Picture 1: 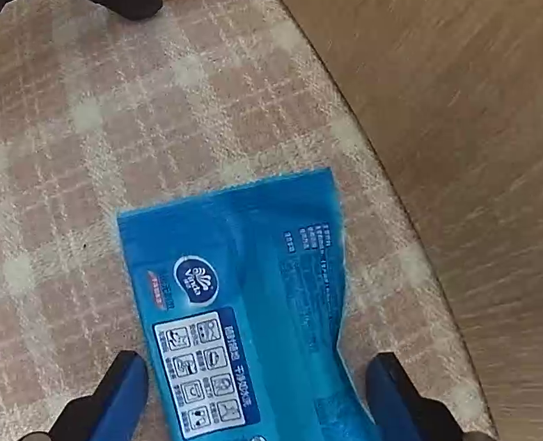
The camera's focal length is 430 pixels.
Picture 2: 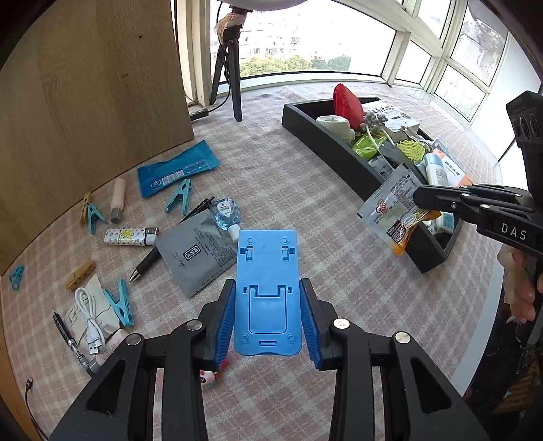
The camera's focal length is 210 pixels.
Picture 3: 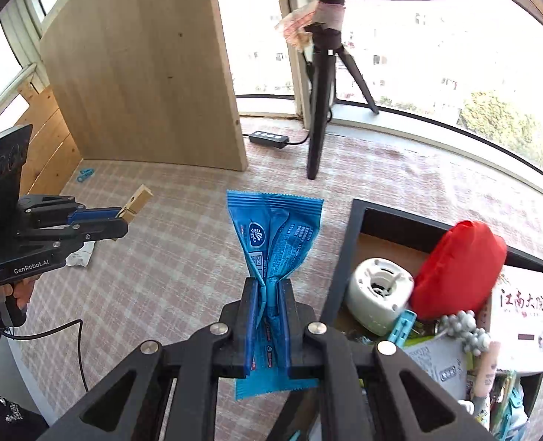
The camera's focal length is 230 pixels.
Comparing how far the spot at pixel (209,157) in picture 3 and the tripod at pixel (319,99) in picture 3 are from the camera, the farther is the spot at pixel (209,157) in picture 3.
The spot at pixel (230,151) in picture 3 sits 300 millimetres from the camera.
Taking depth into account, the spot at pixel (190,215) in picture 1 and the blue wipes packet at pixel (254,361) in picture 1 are 47 millimetres apart.
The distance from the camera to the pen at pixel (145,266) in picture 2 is 199 millimetres.
